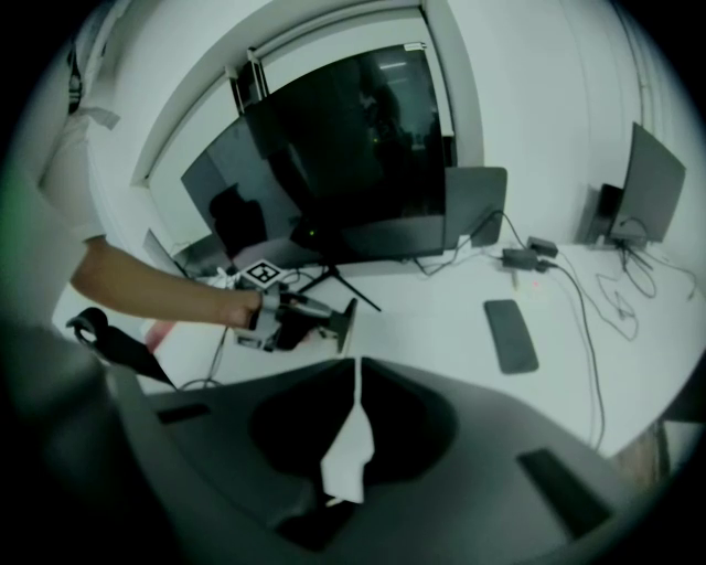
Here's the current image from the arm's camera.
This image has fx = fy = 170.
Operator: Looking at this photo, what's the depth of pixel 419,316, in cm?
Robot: Looks like 34.3 cm.
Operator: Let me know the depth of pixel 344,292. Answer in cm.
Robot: Maybe 45.7 cm.
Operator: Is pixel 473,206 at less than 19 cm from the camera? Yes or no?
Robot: no
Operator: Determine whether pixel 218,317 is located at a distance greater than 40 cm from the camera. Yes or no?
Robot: no
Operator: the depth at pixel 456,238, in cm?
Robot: 46.9 cm or so.
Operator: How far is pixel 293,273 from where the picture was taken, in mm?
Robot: Roughly 604 mm.
